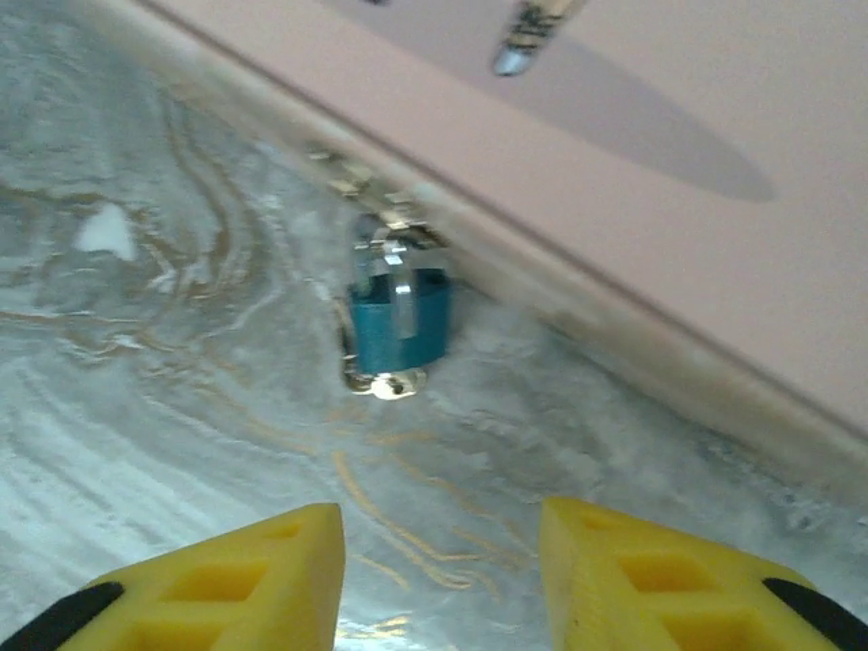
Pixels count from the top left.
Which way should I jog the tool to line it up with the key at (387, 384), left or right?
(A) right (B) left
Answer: B
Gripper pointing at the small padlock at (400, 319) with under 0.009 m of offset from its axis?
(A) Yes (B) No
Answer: B
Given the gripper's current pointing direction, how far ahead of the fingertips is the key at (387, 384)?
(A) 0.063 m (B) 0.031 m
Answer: A
